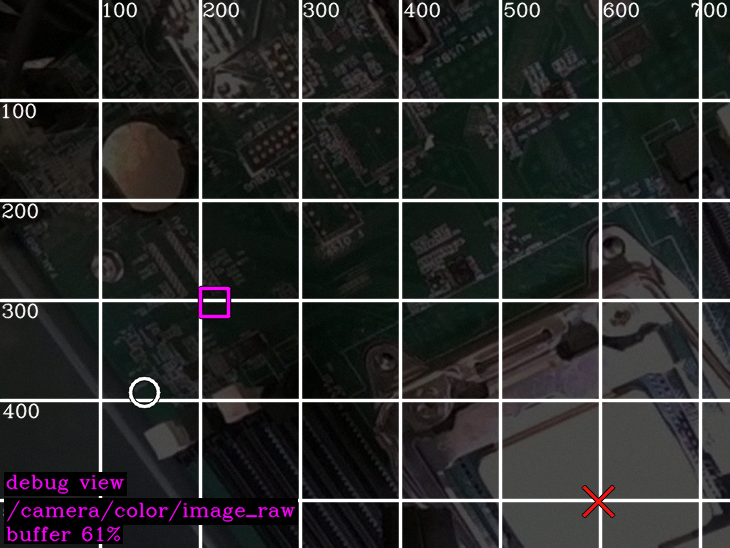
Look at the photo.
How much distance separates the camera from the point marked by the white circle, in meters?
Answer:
0.183 metres
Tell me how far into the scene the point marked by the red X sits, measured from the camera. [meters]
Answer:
0.162 metres
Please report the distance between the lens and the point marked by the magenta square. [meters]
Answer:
0.172 metres
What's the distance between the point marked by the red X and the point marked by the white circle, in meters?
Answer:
0.113 metres
